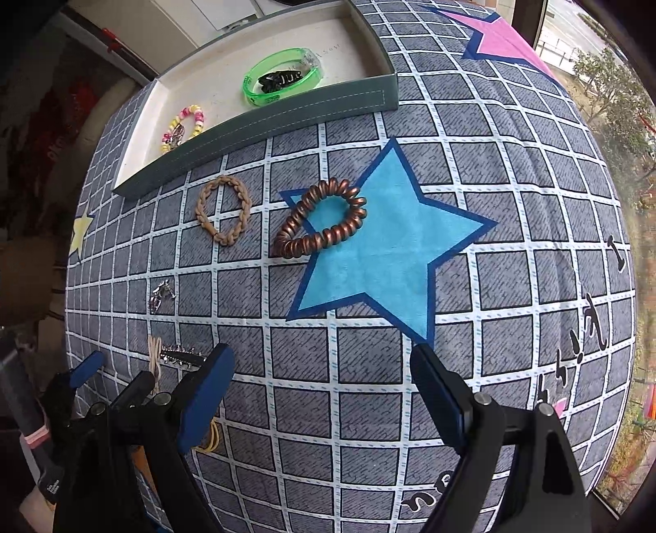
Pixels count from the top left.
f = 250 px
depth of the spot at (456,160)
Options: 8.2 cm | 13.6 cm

13.6 cm

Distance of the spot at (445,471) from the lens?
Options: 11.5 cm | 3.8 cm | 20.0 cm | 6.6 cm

11.5 cm

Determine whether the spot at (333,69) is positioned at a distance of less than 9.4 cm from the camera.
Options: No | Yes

No

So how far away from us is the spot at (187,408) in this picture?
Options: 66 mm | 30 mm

66 mm

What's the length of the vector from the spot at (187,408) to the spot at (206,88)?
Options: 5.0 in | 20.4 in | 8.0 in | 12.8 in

12.8 in

